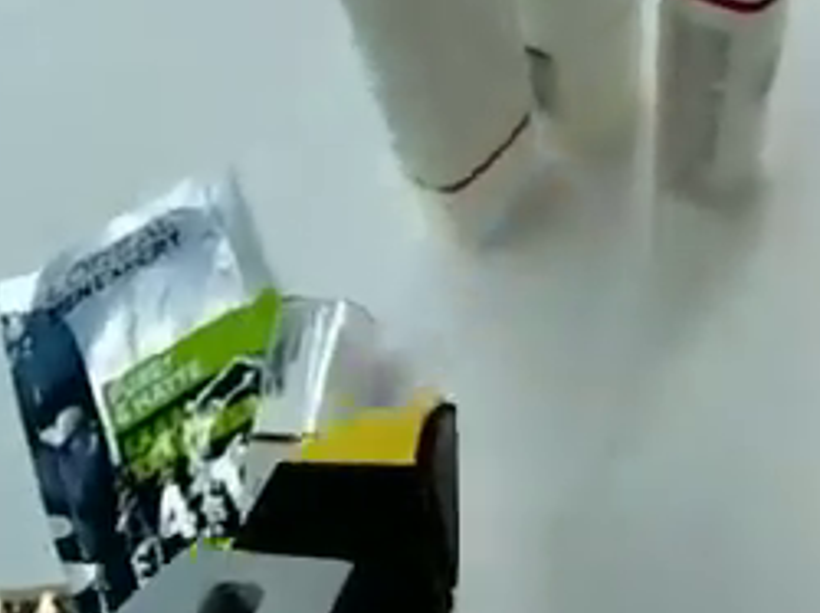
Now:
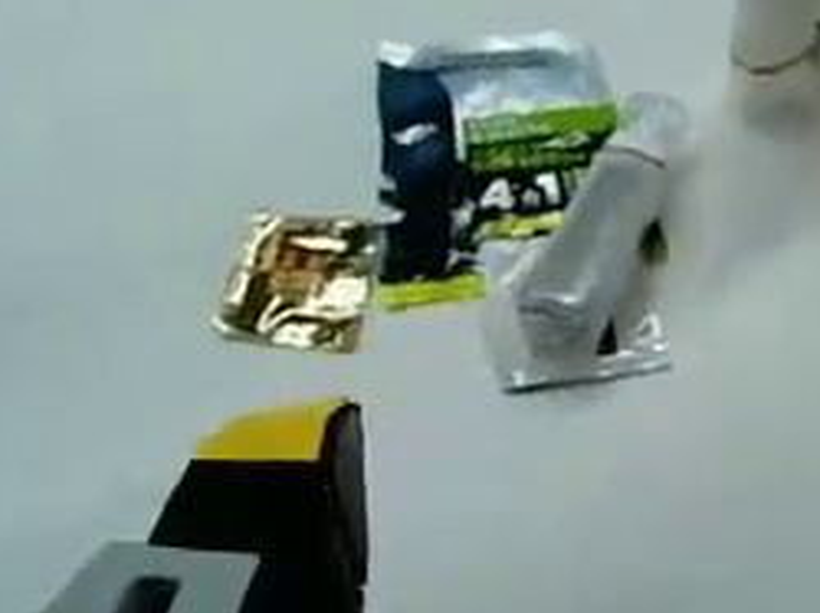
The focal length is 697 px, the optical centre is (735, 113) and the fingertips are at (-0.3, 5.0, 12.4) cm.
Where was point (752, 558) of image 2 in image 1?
out of view
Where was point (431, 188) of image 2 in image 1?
[105, 519]
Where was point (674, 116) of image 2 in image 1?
[348, 327]
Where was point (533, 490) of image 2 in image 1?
out of view
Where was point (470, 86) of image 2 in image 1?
[99, 323]
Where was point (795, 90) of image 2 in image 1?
[533, 164]
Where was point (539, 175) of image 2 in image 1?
[212, 463]
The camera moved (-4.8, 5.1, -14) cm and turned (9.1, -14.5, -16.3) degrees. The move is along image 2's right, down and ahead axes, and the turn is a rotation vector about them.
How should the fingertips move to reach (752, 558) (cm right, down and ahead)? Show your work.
In image 1: out of view, so can't triangulate
Depth by eye ≈ 18.6 cm
Right of the camera ≈ 0.5 cm
Down from the camera ≈ 14.0 cm
Offset = (right, down, depth) - fingertips = (0.5, 14.0, 18.6) - (-0.3, 5.0, 12.4) = (0.8, 9.0, 6.2) cm
Would the fingertips close on that exact spot? no
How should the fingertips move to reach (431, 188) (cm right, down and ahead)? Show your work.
In image 1: (105, 519)
Lens distortion: too large to triangulate
Depth by eye ≈ 27.6 cm
Right of the camera ≈ -13.0 cm
Down from the camera ≈ 3.2 cm
Offset = (right, down, depth) - fingertips = (-13.0, 3.2, 27.6) - (-0.3, 5.0, 12.4) = (-12.7, -1.8, 15.2) cm
Would the fingertips close on that exact spot? no
